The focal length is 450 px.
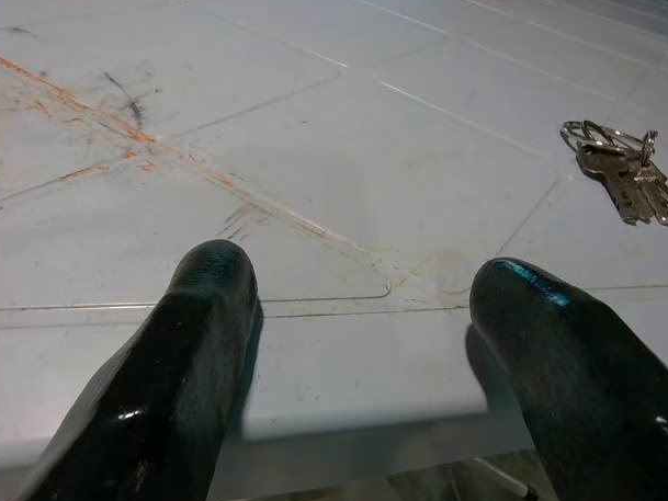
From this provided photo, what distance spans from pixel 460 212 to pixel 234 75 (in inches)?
4.56

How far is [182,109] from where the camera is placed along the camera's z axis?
6.67 inches

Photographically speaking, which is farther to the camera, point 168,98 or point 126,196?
point 168,98

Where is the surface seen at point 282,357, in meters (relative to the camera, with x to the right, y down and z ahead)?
(-0.012, 0.024, 0.101)

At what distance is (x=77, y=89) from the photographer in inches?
6.57

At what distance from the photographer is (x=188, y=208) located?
0.133m

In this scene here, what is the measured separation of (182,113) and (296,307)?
10.0cm

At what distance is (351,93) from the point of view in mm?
205

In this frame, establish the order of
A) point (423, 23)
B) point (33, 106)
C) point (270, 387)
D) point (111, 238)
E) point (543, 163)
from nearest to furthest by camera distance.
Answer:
point (270, 387) → point (111, 238) → point (33, 106) → point (543, 163) → point (423, 23)

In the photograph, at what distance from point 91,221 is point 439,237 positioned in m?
0.102

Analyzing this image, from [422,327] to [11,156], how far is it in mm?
131

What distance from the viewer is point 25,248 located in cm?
11.3

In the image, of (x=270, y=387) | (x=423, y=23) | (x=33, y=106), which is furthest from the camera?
(x=423, y=23)

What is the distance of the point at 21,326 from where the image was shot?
0.318 feet

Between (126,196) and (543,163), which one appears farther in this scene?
(543,163)

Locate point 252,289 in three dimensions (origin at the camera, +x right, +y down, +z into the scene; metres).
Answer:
(-0.019, 0.010, 0.108)

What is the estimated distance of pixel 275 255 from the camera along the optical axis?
0.412ft

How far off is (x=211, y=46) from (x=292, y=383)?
7.01 inches

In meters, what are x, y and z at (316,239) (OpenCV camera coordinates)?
(-0.005, -0.003, 0.133)

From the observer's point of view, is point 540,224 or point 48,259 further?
point 540,224

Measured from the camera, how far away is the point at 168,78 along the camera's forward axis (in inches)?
7.24

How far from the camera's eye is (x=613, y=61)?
13.14 inches

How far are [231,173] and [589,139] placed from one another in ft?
0.546
